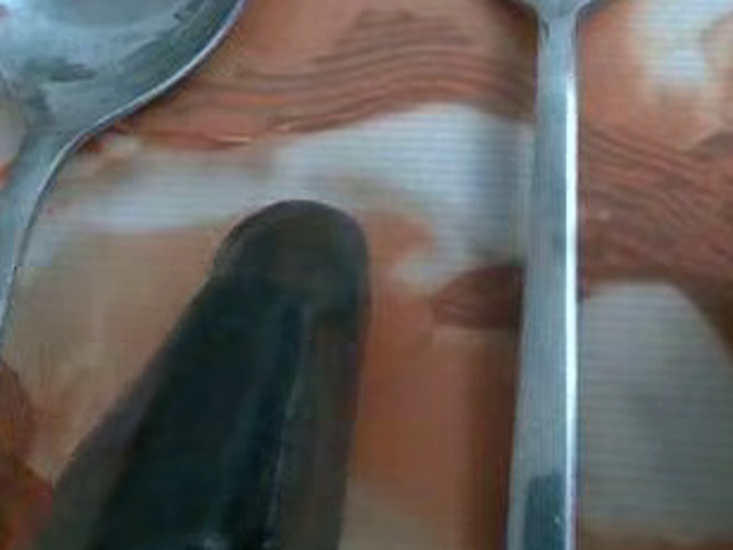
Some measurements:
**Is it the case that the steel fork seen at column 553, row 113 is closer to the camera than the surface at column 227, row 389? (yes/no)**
No

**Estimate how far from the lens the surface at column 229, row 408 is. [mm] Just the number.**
68

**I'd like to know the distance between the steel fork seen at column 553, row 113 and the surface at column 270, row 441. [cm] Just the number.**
5.8

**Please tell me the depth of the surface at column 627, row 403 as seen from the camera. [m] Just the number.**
0.097

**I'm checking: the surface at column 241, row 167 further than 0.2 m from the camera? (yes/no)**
No

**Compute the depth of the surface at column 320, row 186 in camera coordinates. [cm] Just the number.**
11.2

